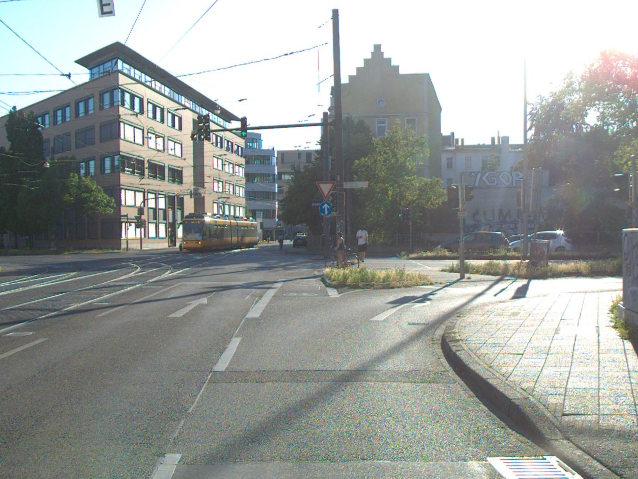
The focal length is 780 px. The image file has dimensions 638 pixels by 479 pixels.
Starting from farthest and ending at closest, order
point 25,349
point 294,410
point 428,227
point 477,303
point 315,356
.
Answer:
point 428,227 > point 477,303 > point 25,349 > point 315,356 > point 294,410

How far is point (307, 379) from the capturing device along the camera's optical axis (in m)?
8.49

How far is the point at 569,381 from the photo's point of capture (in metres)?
7.57

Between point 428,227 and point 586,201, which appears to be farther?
point 428,227

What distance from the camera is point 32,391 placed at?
25.8 feet

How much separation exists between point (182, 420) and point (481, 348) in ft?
14.8

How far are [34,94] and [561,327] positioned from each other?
31717 millimetres

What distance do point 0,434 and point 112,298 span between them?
543 inches

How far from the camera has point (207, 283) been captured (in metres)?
25.4

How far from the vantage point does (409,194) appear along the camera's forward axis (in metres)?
65.4

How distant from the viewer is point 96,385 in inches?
325

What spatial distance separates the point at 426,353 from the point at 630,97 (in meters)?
75.6

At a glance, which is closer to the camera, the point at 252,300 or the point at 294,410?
the point at 294,410

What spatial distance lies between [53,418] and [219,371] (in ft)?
8.87

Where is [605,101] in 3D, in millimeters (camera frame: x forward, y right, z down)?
(76892, 28743, -13131)

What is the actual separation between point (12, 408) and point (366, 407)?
3.20 metres

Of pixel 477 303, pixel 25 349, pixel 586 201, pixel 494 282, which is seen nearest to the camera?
pixel 25 349

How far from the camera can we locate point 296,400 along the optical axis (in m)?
7.45

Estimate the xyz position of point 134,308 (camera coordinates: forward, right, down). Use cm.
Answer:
(1683, -392, 140)

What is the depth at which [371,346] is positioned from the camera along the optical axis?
11092mm

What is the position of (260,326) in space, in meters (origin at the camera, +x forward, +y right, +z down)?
(13.33, -1.00, 1.42)

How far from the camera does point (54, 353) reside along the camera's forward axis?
10.5m
